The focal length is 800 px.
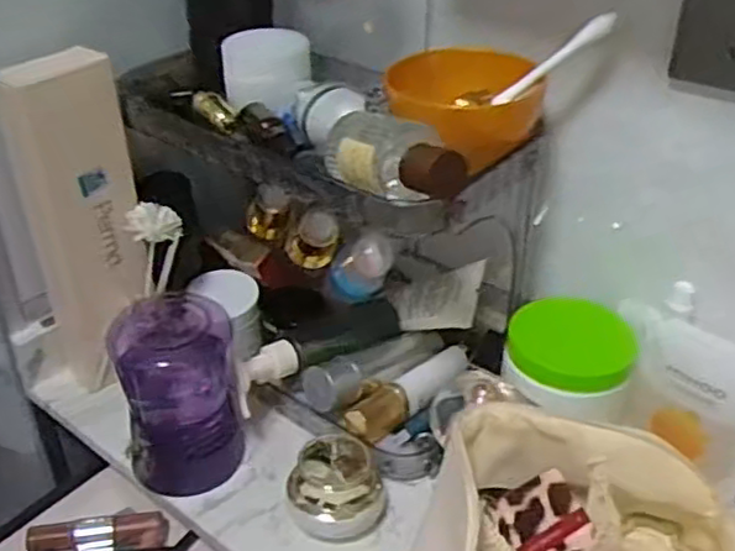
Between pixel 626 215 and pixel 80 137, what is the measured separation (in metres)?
0.405

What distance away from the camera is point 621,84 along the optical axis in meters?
0.538

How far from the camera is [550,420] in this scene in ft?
1.746

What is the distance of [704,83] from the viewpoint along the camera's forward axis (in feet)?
1.677

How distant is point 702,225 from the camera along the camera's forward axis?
55.4 centimetres

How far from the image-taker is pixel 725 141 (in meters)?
0.521

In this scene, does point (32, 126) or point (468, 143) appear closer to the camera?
point (468, 143)

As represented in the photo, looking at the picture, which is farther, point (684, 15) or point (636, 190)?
point (636, 190)

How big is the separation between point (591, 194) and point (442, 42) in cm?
16.0

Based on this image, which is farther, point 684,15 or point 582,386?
point 582,386

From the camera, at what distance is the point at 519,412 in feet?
1.767

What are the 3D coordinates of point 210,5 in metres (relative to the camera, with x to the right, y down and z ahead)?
(-0.125, -0.215, 0.634)

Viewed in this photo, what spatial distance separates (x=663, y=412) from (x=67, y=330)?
0.485m

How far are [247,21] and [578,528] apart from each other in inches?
18.15

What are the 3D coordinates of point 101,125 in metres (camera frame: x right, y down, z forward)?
(-0.204, -0.115, 0.605)

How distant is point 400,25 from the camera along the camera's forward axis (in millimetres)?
641

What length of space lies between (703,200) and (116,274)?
446 millimetres

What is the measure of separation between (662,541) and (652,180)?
25.4 cm

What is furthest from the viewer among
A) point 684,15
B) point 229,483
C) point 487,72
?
point 229,483

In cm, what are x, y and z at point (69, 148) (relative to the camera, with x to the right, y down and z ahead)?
(-22.4, -9.5, 59.3)

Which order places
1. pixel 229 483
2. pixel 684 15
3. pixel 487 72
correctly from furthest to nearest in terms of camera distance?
pixel 229 483 > pixel 487 72 > pixel 684 15

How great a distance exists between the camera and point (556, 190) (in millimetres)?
592

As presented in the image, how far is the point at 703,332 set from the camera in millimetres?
562
